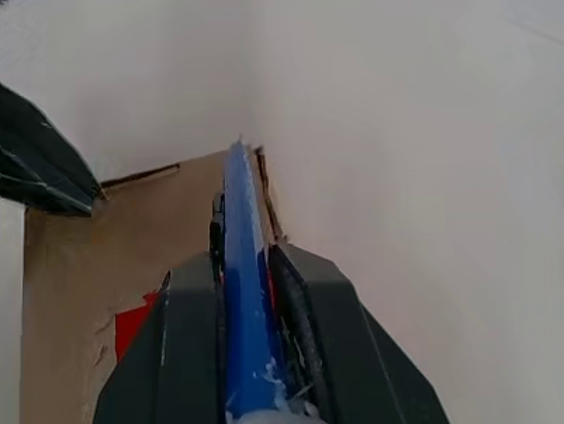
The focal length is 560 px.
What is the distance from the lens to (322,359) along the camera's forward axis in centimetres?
6.6

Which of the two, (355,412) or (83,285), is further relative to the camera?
(83,285)

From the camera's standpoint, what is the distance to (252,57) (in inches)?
10.94

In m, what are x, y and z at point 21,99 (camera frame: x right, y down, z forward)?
(-0.083, -0.036, 0.169)

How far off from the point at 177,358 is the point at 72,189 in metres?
0.11

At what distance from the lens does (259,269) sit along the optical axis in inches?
3.30

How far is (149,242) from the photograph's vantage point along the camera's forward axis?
155 millimetres

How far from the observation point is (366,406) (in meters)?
0.06

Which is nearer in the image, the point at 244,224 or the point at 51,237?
the point at 244,224

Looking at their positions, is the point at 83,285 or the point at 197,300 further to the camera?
the point at 83,285

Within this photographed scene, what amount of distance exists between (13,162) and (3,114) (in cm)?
2.0

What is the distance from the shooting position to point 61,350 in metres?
0.15

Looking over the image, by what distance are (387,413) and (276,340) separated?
17 mm

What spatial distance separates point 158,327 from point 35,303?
3.99 inches

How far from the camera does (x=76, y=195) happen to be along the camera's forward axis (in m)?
0.16

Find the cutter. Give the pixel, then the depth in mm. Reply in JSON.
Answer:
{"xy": [245, 257], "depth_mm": 86}

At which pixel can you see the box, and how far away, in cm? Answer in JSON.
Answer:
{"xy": [79, 362], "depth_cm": 14.3}

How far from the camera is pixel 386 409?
0.06 meters

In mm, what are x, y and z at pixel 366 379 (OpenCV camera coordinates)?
(10, 19, 65)
